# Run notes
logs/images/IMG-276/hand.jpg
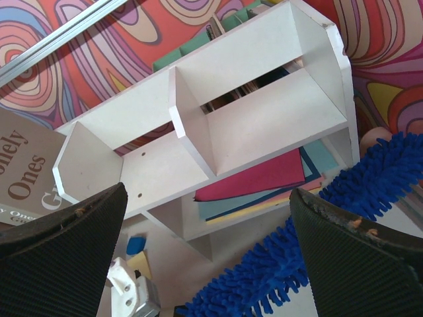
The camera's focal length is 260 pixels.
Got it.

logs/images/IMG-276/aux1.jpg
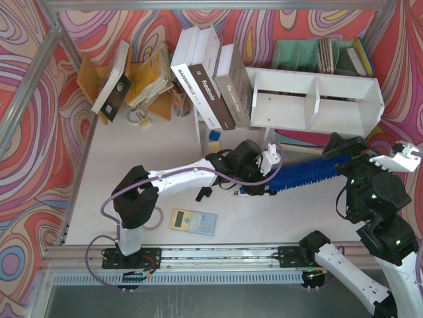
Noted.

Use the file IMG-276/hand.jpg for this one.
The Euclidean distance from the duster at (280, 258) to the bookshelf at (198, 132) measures 20 cm.
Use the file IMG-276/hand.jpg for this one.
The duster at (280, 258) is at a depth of 34 cm.
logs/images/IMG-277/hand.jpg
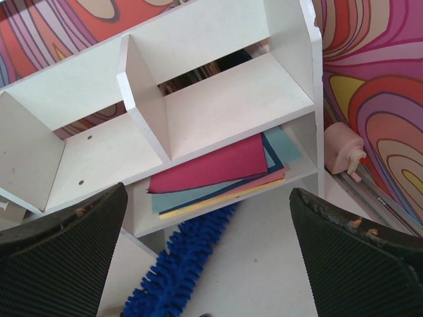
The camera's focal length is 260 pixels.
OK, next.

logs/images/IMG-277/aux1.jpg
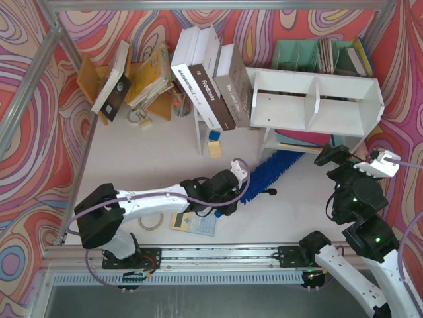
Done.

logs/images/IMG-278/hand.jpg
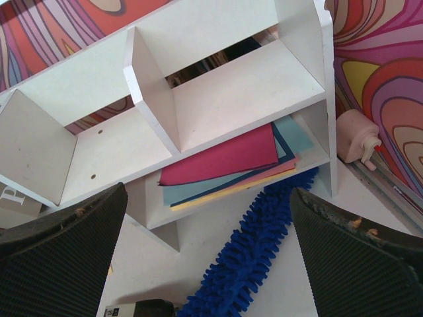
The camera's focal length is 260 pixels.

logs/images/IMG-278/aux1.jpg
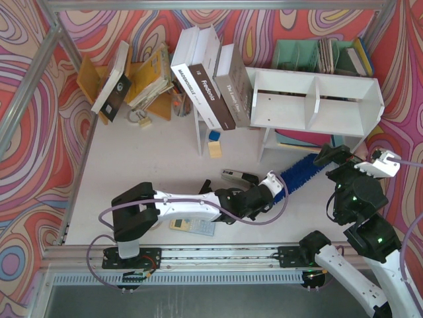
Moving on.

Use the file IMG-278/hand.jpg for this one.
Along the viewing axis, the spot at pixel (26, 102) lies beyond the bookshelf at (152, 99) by 8 cm.
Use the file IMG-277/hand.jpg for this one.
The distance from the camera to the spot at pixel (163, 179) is 46 cm.
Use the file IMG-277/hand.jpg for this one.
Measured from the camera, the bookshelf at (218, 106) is 36 cm away.
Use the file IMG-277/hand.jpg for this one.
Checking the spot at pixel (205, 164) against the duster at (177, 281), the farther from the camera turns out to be the spot at pixel (205, 164).
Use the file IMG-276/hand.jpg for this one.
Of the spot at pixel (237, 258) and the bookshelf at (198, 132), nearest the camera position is the bookshelf at (198, 132).
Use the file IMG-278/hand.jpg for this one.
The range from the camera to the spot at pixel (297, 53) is 34 cm.
